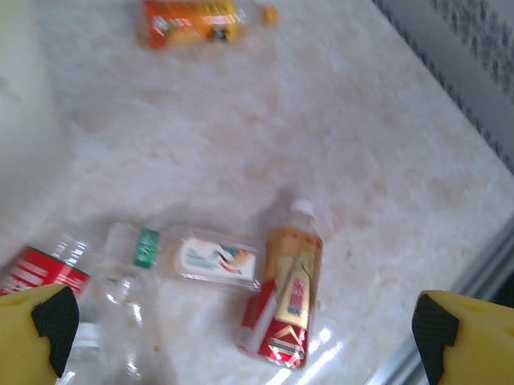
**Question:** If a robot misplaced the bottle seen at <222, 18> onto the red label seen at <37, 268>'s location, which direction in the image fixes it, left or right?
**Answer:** Right

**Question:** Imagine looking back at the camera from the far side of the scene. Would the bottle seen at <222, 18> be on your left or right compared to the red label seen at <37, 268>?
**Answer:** Left

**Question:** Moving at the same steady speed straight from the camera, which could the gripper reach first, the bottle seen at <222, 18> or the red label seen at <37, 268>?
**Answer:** The red label

